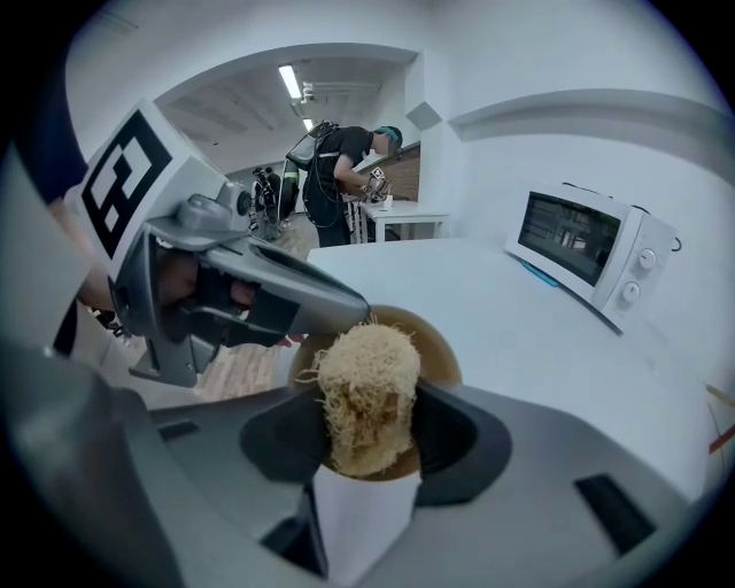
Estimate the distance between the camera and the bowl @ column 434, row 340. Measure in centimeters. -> 12.3
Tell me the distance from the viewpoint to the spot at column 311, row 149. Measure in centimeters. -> 88.1
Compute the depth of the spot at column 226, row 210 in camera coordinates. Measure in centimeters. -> 8.6
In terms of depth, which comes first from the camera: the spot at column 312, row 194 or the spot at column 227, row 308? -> spot at column 227, row 308
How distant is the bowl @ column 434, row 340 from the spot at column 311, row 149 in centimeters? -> 127.9
